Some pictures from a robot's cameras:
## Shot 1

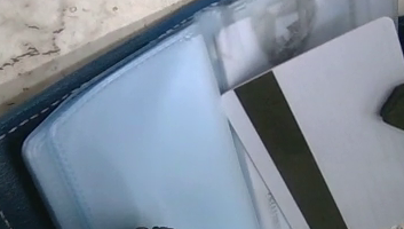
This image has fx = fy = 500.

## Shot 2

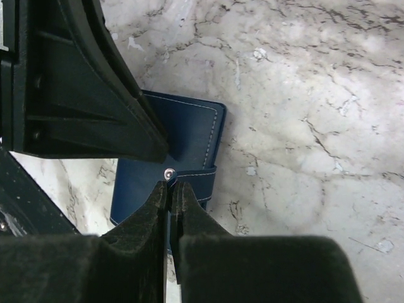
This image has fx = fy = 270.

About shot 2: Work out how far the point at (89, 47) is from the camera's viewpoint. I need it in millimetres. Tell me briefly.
Looks like 118 millimetres.
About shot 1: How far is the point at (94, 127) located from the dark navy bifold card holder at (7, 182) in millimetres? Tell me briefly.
About 26 millimetres apart.
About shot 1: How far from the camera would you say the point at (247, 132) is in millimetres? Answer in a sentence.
The camera is 159 millimetres from the point at (247, 132).
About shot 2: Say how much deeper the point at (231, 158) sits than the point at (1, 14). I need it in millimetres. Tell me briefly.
86 millimetres behind.
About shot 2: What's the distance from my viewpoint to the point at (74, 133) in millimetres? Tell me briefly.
149 millimetres, roughly.
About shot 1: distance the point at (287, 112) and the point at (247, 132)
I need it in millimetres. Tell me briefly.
Straight line: 14 millimetres.
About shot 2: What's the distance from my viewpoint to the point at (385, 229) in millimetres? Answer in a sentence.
The camera is 152 millimetres from the point at (385, 229).
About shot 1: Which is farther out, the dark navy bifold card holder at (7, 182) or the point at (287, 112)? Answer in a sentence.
The point at (287, 112) is the more distant one.
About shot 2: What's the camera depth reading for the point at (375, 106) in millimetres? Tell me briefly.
Roughly 149 millimetres.
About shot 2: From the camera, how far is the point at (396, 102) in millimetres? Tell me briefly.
145 millimetres.
